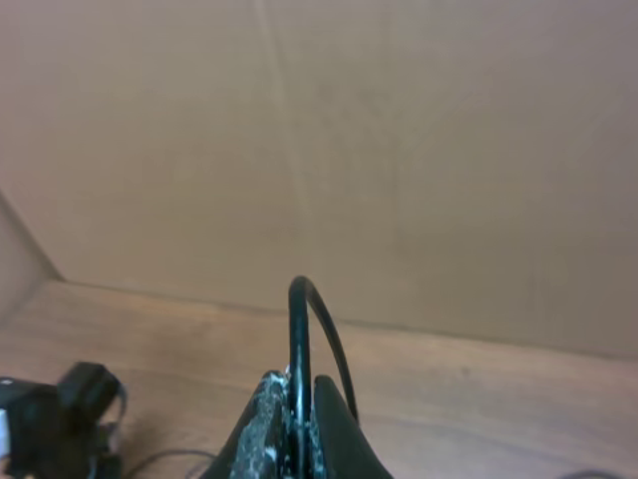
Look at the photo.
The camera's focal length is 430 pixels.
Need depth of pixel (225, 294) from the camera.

854mm

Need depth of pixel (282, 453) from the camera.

62mm

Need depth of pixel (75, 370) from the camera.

545mm

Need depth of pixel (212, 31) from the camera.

503mm

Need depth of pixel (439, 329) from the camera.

724mm

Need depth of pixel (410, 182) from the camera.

557mm

